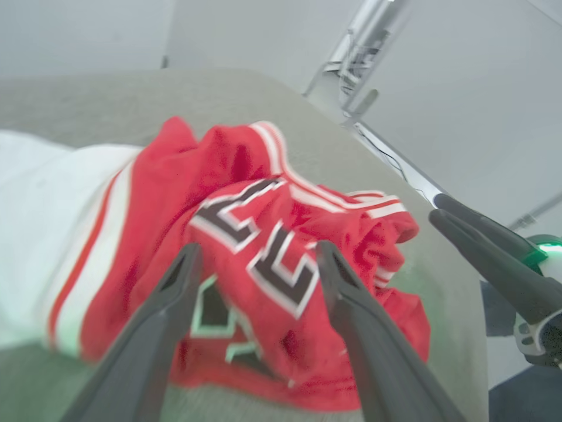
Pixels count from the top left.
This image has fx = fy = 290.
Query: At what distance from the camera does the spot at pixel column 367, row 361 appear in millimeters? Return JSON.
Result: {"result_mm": 66}
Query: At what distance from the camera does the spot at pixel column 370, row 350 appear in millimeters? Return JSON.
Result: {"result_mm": 67}
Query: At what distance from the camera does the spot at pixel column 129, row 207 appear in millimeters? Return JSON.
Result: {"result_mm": 135}
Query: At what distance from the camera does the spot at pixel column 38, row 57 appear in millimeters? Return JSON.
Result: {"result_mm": 345}
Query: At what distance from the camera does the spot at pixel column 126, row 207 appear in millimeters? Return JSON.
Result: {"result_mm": 135}
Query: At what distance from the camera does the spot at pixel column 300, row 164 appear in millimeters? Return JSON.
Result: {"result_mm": 337}
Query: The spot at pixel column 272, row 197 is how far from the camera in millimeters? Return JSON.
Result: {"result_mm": 148}
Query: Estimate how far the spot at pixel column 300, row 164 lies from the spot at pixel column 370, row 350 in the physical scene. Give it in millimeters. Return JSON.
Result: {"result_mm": 283}
